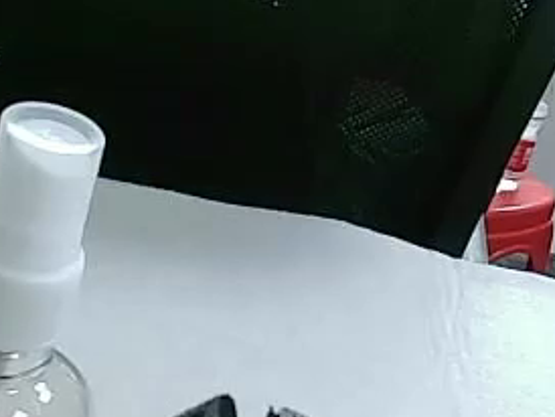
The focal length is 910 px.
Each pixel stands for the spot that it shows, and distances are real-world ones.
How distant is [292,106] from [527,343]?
0.777 feet

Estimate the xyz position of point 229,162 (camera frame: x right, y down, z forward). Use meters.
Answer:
(-0.033, -0.031, 0.635)

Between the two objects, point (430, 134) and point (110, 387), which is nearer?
point (110, 387)

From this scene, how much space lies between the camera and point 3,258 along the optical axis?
16.9 cm

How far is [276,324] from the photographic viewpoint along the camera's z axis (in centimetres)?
40.5

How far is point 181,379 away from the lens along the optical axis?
35.6cm

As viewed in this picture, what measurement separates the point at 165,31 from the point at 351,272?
22.0cm

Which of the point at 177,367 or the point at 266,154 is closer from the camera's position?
the point at 177,367

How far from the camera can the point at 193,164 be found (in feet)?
2.098

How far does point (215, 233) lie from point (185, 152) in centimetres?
18.6

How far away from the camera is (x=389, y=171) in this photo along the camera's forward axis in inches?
24.07

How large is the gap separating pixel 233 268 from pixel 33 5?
0.849 feet

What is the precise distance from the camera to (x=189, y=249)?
1.449 ft

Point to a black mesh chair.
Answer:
(217, 5)

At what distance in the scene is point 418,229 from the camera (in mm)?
637

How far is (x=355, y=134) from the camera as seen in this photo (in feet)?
1.995

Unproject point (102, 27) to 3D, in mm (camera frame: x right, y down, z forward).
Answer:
(-111, -114, 593)

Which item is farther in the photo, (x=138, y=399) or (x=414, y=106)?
(x=414, y=106)
